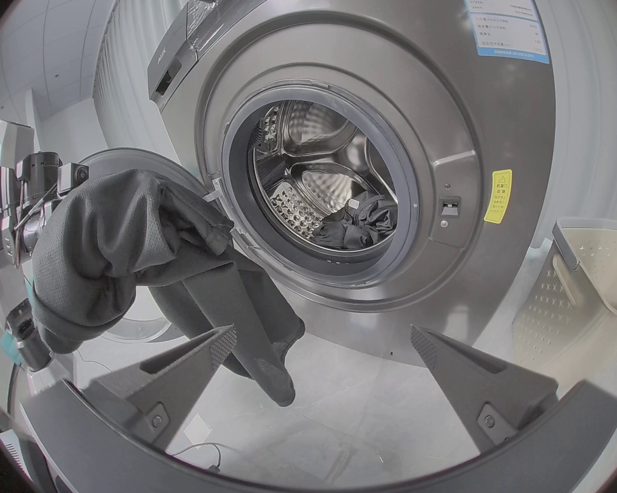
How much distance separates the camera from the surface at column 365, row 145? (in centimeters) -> 40.5 cm
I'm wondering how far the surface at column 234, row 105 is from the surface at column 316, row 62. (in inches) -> 5.3 in
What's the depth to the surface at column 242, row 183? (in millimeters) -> 329 mm
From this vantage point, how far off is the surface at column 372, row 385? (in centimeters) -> 41.8 cm
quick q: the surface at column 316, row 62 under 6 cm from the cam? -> No
